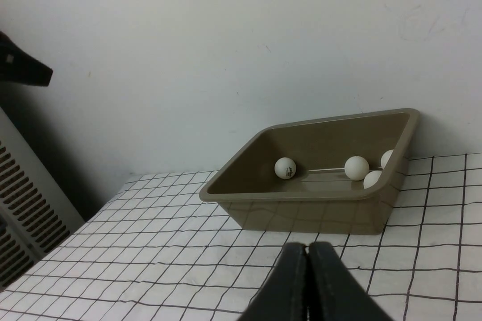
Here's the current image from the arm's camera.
A gripper closing on the ball @ (355, 167) needs an opening of about 40 mm.
The z-distance from the camera to the ball @ (355, 167) is 648 mm.
